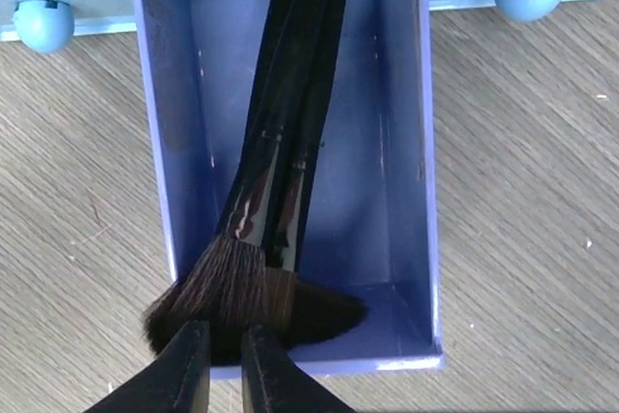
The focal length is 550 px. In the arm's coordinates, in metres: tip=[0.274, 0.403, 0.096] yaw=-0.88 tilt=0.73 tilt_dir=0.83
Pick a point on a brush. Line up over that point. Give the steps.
Brush: pixel (219, 295)
Where the gripper would land: (224, 328)
Error right in the image ≈ -0.001 m
Error up in the image ≈ 0.008 m
Image right, in the arm's axes = (cos(yaw), sin(yaw)) = (cos(-0.88), sin(-0.88)) = (0.637, -0.771)
Image up, in the arm's axes = (-sin(yaw), cos(yaw)) = (0.771, 0.637)
Move = error right × image right + error up × image up = -0.001 × (0.637, -0.771) + 0.008 × (0.771, 0.637) = (0.006, 0.006) m
Target = tip + move = (0.274, 0.403) + (0.006, 0.006) = (0.280, 0.409) m
Length of the move = √(0.006² + 0.006²) = 0.008 m
Lined up before the move (within 0.02 m)? 0.008 < 0.02, so yes
